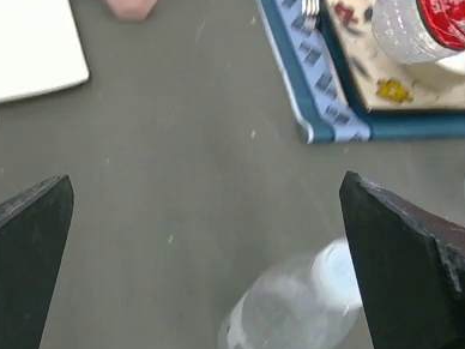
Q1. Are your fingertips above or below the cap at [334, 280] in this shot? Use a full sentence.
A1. In the shot, the fingertips are above the cap at [334, 280].

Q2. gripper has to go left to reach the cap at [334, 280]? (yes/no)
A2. No

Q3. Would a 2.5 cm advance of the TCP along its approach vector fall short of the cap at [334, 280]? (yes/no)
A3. No

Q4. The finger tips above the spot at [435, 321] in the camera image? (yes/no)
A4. Yes.

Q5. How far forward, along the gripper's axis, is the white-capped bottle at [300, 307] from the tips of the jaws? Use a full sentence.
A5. Along the tool axis, the white-capped bottle at [300, 307] sits beyond the tool tip by 11 mm.

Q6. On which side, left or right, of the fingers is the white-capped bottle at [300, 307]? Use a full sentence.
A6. Relative to my fingers, the white-capped bottle at [300, 307] is on my right.

